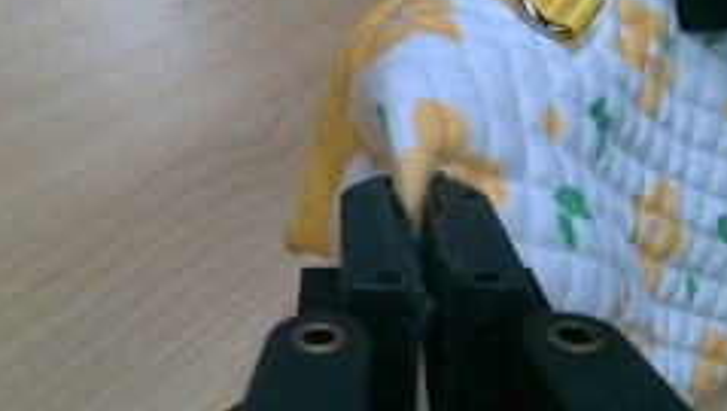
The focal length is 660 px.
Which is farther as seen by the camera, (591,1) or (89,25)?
(89,25)

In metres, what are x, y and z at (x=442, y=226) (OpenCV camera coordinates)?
(0.011, 0.003, 0.093)

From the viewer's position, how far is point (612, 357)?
0.223ft

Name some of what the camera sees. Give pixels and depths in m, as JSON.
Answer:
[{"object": "quilted cloth", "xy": [625, 150], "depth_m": 0.173}]

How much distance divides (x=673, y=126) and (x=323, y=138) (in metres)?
0.098

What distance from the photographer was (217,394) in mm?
209

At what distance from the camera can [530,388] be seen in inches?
2.72

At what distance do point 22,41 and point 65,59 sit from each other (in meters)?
0.024

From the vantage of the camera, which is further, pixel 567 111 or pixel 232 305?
pixel 232 305

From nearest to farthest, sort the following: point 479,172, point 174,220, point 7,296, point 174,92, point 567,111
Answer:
point 479,172, point 567,111, point 7,296, point 174,220, point 174,92

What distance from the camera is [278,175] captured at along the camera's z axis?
0.271m

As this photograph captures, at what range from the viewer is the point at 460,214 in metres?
0.094

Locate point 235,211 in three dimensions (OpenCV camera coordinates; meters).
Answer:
(-0.050, 0.002, 0.256)

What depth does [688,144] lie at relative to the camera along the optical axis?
0.189m

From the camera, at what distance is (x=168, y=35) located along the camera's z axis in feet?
1.039

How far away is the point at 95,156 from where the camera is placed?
10.28 inches

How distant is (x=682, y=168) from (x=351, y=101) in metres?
0.104

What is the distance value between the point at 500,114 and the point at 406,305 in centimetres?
6.8
